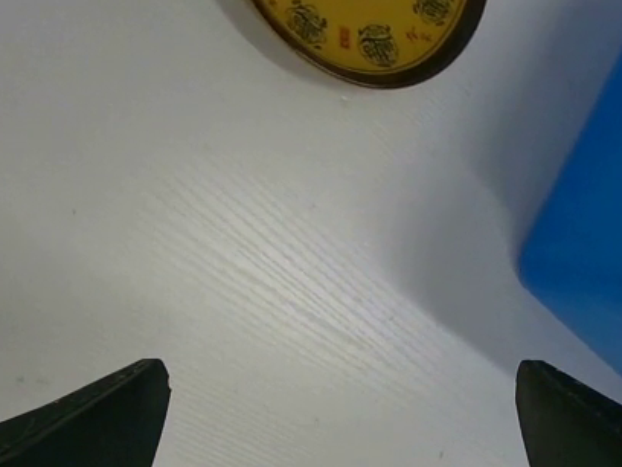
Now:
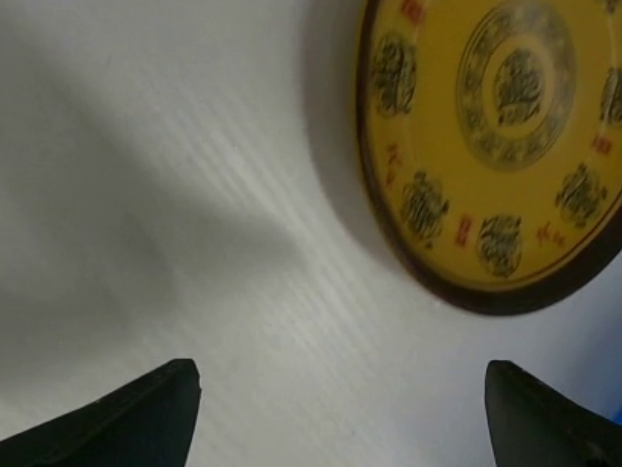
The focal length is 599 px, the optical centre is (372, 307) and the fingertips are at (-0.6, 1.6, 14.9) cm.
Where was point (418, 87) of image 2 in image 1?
out of view
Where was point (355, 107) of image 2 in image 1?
out of view
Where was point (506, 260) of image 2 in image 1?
[387, 56]
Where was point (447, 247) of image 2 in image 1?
[335, 49]
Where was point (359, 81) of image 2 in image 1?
out of view
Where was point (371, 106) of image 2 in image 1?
out of view
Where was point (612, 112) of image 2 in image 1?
out of view
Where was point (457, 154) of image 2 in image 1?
out of view
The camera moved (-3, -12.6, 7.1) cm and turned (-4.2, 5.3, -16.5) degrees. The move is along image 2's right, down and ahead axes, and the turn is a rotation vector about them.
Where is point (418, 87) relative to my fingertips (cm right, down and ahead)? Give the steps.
Same point in image 1: out of view, so can't triangulate
Estimated depth ≈ 17.8 cm
Right of the camera = (x - centre x) * depth / focal length = (418 - 372) * 17.8 / 599 = 1.4 cm
Down from the camera = (y - centre y) * depth / focal length = (87 - 307) * 17.8 / 599 = -6.5 cm
From the fingertips = (right, down, depth) - fingertips = (1.4, -6.5, 17.8) - (-0.6, 1.6, 14.9) = (2.0, -8.1, 2.9) cm
If I closed now, would that point be between the fingertips? no
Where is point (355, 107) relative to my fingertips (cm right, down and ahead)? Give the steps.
Same point in image 1: out of view, so can't triangulate
Estimated depth ≈ 16.2 cm
Right of the camera = (x - centre x) * depth / focal length = (355 - 372) * 16.2 / 599 = -0.5 cm
Down from the camera = (y - centre y) * depth / focal length = (107 - 307) * 16.2 / 599 = -5.4 cm
From the fingertips = (right, down, depth) - fingertips = (-0.5, -5.4, 16.2) - (-0.6, 1.6, 14.9) = (0.1, -7.0, 1.3) cm
If I closed now, would that point be between the fingertips? no
